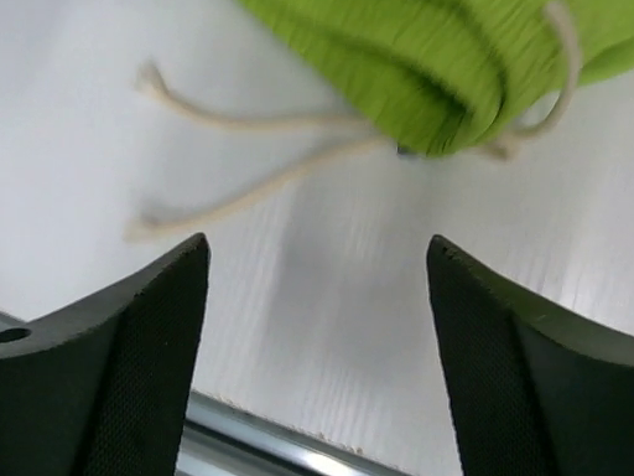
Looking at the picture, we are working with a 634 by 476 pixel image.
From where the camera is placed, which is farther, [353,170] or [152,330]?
[353,170]

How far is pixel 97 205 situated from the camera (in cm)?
25.8

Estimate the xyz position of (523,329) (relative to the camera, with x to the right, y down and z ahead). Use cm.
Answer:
(3.5, 1.5, 8.1)

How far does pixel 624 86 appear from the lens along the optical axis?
211 mm

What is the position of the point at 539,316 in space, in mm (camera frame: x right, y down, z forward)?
(39, 14, 83)

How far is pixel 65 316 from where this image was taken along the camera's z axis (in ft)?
0.28

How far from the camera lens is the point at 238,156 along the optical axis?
0.805 ft

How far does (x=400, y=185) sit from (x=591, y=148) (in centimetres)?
8.6

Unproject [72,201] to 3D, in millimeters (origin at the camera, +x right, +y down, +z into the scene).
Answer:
(-133, -20, 261)

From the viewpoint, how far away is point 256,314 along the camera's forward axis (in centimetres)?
23.5

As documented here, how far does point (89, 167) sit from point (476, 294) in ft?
0.75

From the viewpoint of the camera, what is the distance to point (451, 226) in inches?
8.67

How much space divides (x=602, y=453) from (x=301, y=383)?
0.18 metres

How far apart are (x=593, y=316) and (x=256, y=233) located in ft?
0.52

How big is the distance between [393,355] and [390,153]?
95mm

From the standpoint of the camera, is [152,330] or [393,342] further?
[393,342]

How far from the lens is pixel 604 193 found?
0.682ft

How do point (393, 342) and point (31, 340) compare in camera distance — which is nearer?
point (31, 340)

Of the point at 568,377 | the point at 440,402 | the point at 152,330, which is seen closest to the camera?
the point at 568,377

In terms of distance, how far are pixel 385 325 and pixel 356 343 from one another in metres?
0.02

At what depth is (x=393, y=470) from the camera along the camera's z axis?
0.22 m

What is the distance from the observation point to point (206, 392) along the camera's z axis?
0.776 ft

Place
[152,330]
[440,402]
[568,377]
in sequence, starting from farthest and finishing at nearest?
[440,402]
[152,330]
[568,377]
